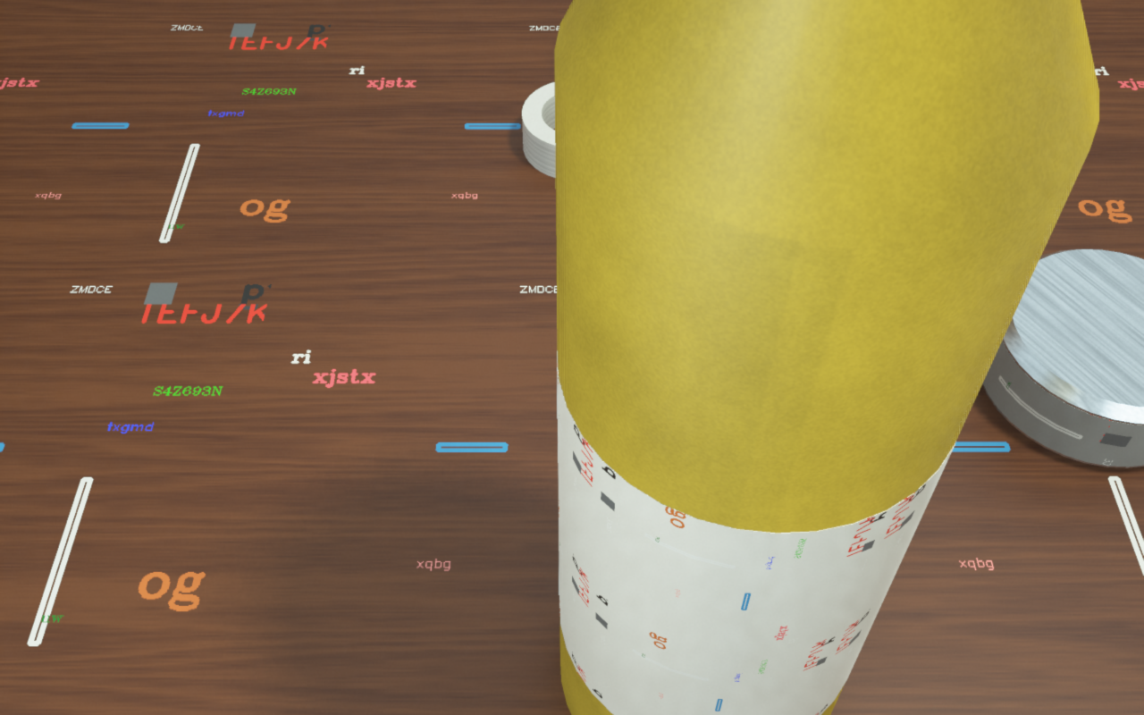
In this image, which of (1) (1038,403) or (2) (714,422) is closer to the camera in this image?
(2) (714,422)

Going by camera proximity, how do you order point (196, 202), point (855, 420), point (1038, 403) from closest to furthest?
point (855, 420), point (1038, 403), point (196, 202)

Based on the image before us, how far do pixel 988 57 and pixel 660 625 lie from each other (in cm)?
15.2

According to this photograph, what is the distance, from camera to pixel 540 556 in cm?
38.9

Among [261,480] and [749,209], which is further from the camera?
[261,480]

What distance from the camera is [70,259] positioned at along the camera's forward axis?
479 mm

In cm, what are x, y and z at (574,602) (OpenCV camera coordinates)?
(0.1, 6.4, 29.3)

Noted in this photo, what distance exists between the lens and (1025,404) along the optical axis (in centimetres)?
41.0

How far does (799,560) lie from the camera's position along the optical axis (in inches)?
8.88

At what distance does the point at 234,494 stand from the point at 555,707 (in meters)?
0.140

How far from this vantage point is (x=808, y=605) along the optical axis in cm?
24.2

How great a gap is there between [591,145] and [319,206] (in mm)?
351

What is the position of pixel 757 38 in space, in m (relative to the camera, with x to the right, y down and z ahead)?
(0.025, -0.043, 0.150)

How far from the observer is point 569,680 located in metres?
0.337

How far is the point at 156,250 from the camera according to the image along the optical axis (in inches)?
19.02

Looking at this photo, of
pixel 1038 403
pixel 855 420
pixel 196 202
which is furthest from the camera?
pixel 196 202

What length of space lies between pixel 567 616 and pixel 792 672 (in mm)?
67

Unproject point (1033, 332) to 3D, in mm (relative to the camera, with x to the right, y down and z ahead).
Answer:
(168, -9, 409)

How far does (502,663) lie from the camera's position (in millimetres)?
364

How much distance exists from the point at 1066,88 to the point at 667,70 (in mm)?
58

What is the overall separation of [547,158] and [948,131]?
0.365 meters

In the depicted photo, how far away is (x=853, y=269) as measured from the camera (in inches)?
6.33
